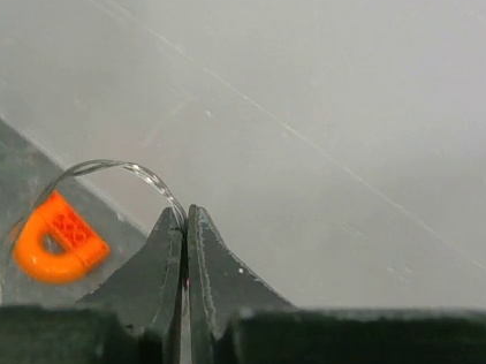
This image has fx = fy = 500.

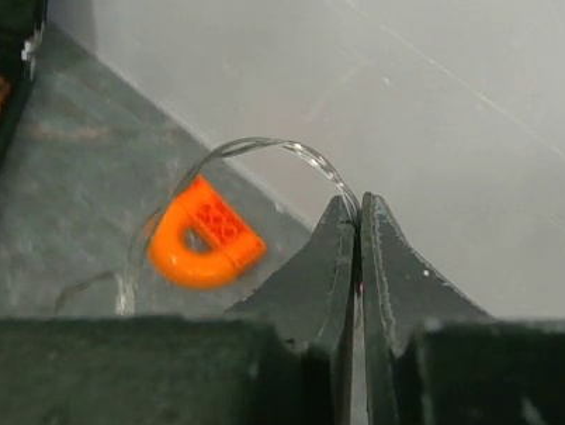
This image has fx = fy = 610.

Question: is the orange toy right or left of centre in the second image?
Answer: left

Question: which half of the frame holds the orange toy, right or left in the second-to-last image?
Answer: left

